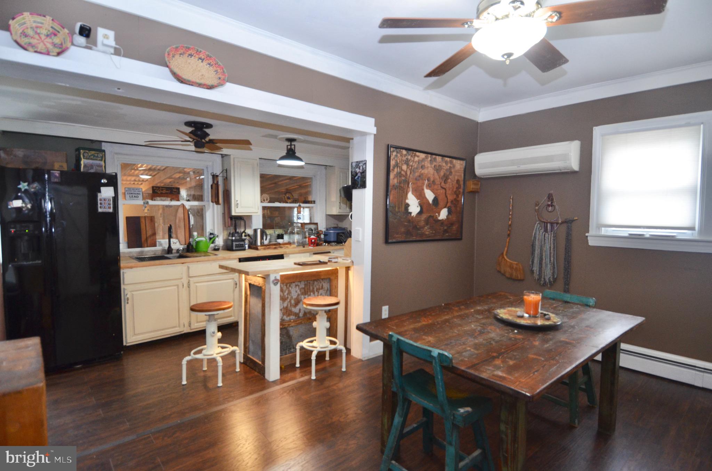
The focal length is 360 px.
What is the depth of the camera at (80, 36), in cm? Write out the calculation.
Edge pixels: (84, 23), (79, 46)
True span ≈ 12.6 cm
Span in pixels = √((84 - 79)² + (46 - 23)²) = 24 px
Distance from the camera = focal length · true span / span in pixels = 360 · 12.6 / 24 = 189.0 cm
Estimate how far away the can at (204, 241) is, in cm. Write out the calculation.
Edge pixels: (192, 245), (217, 237)
True span ≈ 32.0 cm
Span in pixels = √((217 - 192)² + (245 - 237)²) = 26 px
Distance from the camera = focal length · true span / span in pixels = 360 · 32.0 / 26 = 443.1 cm
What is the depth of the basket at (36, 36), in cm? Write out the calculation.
Edge pixels: (8, 27), (72, 41)
True span ≈ 32.3 cm
Span in pixels = √((72 - 8)² + (41 - 27)²) = 66 px
Distance from the camera = focal length · true span / span in pixels = 360 · 32.3 / 66 = 176.2 cm
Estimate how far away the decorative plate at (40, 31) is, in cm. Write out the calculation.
Edge pixels: (8, 27), (72, 40)
True span ≈ 32.4 cm
Span in pixels = √((72 - 8)² + (40 - 27)²) = 65 px
Distance from the camera = focal length · true span / span in pixels = 360 · 32.4 / 65 = 179.4 cm
